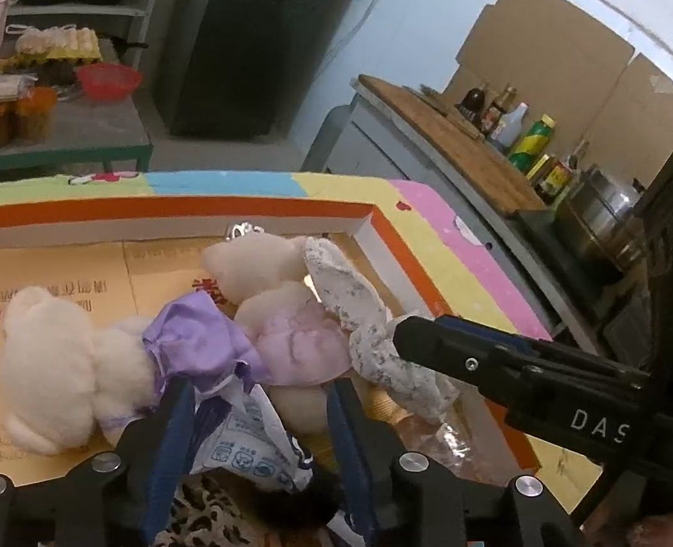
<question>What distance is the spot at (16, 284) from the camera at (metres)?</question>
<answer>The depth is 0.151 metres.</answer>
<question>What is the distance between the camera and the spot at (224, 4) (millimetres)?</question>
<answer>About 1332 millimetres from the camera.</answer>
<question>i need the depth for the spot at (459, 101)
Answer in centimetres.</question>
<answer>It's 140.6 centimetres away.</answer>
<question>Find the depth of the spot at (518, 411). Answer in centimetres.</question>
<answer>10.8 centimetres from the camera.</answer>
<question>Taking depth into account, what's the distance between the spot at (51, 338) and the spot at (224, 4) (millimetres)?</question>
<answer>Best guess: 1724 millimetres.</answer>
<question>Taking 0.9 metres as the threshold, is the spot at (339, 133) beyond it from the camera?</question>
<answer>yes</answer>
